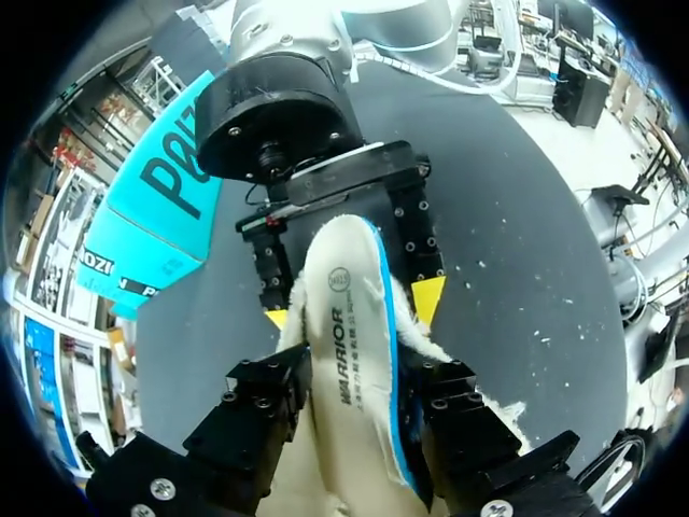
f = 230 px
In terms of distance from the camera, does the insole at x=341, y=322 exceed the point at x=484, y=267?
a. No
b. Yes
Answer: a
